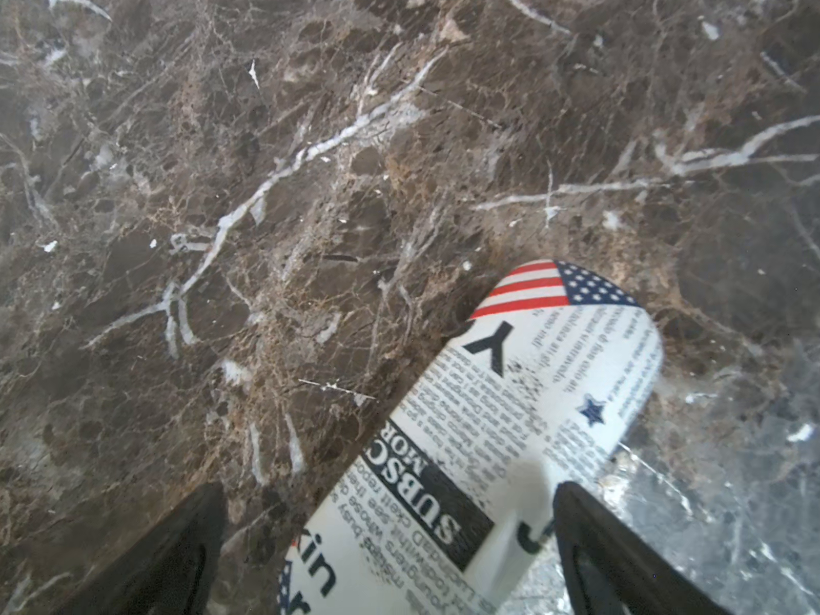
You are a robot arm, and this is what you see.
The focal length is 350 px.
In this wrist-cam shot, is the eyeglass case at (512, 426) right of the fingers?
yes
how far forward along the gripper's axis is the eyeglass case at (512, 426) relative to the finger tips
20 mm.
